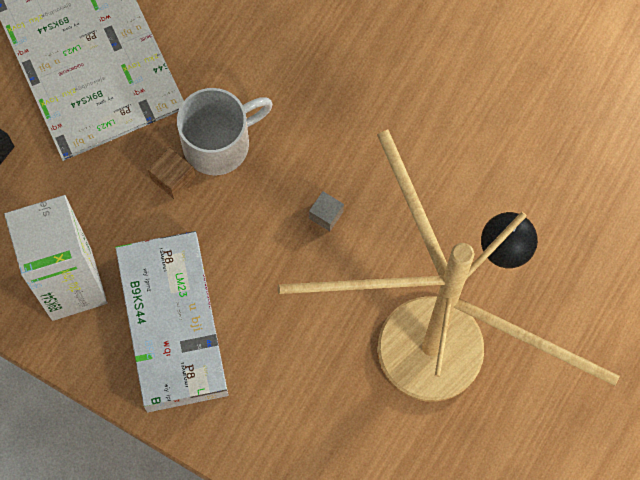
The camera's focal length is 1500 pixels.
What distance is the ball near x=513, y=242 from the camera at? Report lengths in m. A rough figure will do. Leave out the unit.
1.5
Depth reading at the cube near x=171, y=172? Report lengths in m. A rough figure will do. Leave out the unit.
1.7
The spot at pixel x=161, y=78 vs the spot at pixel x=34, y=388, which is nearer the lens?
spot at pixel x=161, y=78
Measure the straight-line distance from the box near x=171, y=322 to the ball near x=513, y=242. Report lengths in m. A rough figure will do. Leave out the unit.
0.4
